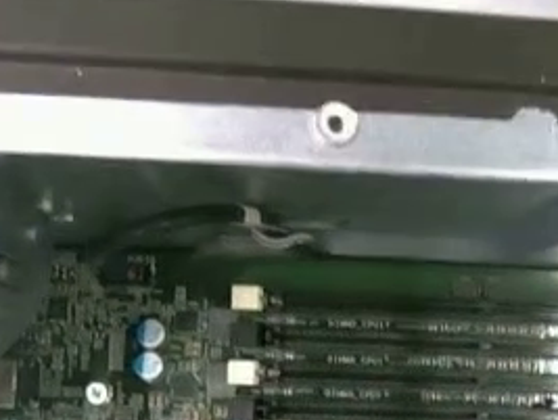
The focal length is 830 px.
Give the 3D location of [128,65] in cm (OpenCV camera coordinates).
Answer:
(-1.7, -1.6, 9.6)

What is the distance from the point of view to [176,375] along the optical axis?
23.8 cm

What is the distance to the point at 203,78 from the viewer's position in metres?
0.10

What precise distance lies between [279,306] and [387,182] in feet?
0.46

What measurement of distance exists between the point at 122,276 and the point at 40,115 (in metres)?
0.15

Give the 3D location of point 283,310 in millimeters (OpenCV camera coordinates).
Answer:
(1, 29, 239)

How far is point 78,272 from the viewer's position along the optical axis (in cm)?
24.2

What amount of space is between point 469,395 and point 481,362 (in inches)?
0.42

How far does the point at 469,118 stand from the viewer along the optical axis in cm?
9.7

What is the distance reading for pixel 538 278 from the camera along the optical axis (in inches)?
9.71

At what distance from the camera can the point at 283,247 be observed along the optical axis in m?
0.23

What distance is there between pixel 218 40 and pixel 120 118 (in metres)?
0.01

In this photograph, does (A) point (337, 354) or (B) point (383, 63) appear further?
(A) point (337, 354)

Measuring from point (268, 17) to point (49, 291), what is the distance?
0.538 feet

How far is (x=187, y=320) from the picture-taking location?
0.24 meters

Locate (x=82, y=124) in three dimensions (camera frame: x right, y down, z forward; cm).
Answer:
(-2.2, -0.9, 9.5)

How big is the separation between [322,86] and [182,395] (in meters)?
0.16

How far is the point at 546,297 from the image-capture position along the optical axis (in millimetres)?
246

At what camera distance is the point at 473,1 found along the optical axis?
0.942 feet
